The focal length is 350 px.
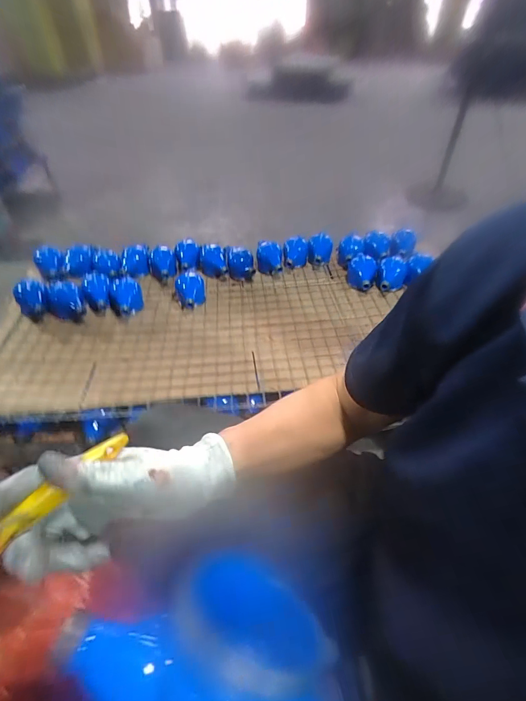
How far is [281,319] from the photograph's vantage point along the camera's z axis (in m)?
0.964

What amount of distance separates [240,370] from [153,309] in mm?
347

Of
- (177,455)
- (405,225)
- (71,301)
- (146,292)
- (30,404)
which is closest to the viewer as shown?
(177,455)

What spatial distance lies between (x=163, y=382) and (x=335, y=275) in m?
0.607

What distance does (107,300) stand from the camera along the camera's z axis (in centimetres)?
95.5

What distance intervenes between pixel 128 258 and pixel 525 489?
3.520ft

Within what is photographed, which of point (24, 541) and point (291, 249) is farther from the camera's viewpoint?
point (291, 249)

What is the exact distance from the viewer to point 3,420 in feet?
2.347

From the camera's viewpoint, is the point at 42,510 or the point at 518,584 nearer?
the point at 518,584

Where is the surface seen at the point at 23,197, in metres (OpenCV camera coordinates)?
(-1.122, -0.717, 1.651)

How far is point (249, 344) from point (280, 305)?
6.91 inches

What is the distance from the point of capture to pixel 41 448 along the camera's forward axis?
0.784 metres

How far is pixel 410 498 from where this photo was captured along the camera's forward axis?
0.278 meters

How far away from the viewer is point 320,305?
99.2 centimetres

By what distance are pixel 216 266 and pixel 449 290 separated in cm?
90.5

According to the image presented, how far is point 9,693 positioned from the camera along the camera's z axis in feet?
1.252

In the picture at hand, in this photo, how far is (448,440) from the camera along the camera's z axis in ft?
0.814

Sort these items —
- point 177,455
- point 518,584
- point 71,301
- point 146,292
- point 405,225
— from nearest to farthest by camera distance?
1. point 518,584
2. point 177,455
3. point 71,301
4. point 146,292
5. point 405,225

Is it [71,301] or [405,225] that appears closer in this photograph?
[71,301]

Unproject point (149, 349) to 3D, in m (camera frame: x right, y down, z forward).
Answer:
(-0.284, -0.004, 0.883)

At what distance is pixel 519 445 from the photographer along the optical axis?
0.644 feet

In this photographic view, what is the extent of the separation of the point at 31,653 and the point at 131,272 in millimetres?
877

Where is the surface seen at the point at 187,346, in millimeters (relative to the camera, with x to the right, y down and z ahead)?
(-193, -9, 895)
